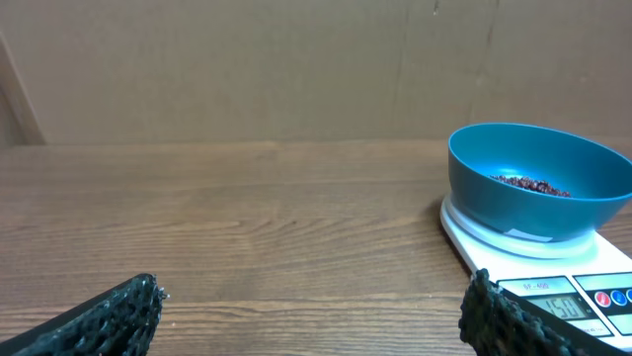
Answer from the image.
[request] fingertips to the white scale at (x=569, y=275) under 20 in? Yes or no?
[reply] yes
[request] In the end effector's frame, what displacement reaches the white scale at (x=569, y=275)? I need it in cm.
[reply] right: 23.1 cm, down: 13.5 cm, forward: 15.3 cm
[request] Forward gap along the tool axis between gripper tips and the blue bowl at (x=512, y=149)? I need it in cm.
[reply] 30.6 cm
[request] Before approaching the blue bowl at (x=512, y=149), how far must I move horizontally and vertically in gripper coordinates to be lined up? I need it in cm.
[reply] right: 24.4 cm, down: 7.1 cm
